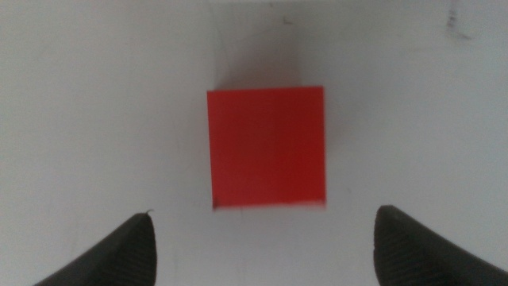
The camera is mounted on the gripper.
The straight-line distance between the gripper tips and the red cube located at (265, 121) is 0.048 m.
